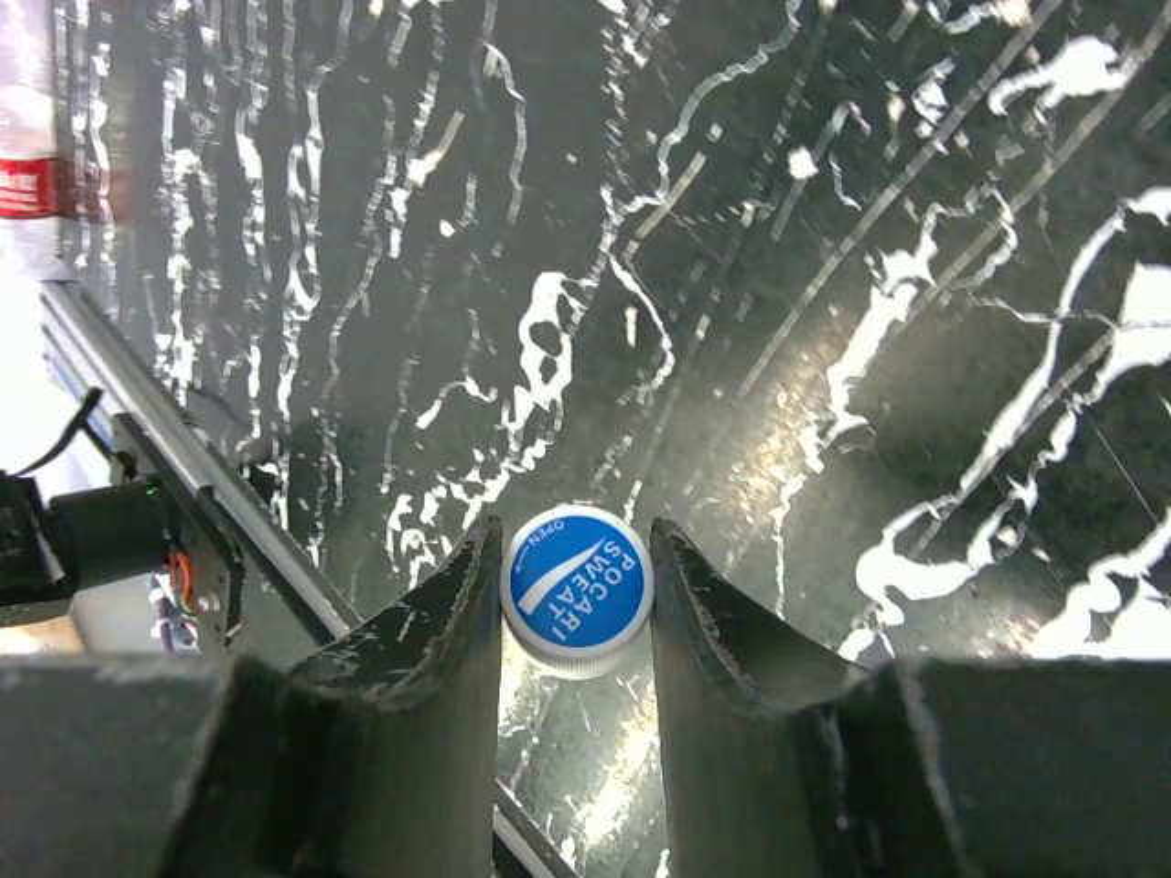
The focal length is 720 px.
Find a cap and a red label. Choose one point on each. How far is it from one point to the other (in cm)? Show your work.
Cap: at (575, 577), depth ≈ 12.7 cm
Red label: at (30, 192), depth ≈ 54.7 cm
Gap across the image ≈ 48.4 cm
Depth gap = 54.7 − 12.7 = 42.0 cm
Total distance = √(gap across the image² + depth gap²) = √(48.4² + 42.0²) = 64.1 cm
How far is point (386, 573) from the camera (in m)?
0.33
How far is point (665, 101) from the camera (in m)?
0.19
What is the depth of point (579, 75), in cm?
21.0
